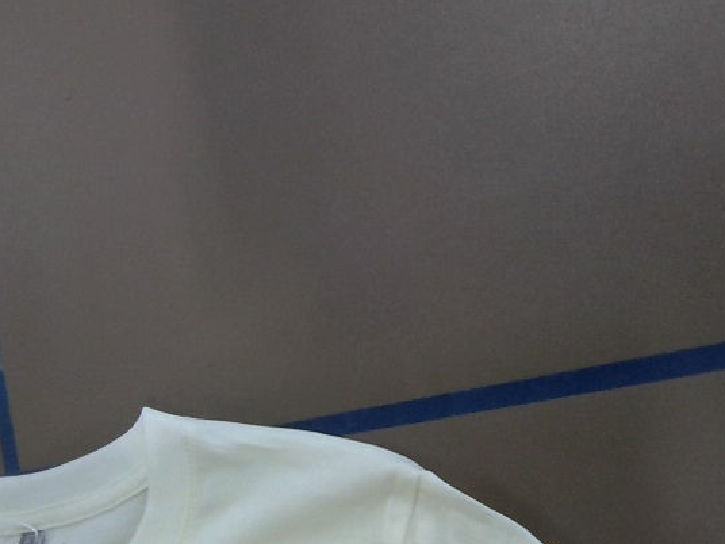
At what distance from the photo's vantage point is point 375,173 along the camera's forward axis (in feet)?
0.911

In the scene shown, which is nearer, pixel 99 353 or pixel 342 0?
pixel 342 0

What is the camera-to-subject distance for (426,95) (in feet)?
0.894

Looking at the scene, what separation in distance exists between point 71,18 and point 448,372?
0.870 feet

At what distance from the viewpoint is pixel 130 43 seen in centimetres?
31.6

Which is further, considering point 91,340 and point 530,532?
point 91,340

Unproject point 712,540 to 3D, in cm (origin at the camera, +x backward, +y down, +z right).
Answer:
(-23.5, 10.1, 13.2)

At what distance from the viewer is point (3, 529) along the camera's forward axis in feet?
1.054

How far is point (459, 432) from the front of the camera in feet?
0.860

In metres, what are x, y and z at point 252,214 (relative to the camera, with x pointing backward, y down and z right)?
(-0.294, -0.027, -0.052)

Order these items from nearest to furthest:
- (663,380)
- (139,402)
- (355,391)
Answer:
(663,380) → (355,391) → (139,402)

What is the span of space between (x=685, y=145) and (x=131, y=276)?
0.255 m

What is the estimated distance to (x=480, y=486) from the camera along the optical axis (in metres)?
0.259

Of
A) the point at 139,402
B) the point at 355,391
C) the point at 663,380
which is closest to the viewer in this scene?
the point at 663,380

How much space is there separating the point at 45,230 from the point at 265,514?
0.184 metres

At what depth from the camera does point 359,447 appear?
10.62 inches

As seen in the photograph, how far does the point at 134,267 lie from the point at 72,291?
0.038m

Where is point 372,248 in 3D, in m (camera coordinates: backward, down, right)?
(-0.277, -0.011, 0.004)

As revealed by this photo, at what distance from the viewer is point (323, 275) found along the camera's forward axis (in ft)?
0.927

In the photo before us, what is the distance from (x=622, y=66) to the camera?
25.0 cm

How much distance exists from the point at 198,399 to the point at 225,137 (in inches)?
4.95

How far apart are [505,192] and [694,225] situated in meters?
0.073

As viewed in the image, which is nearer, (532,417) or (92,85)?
(532,417)
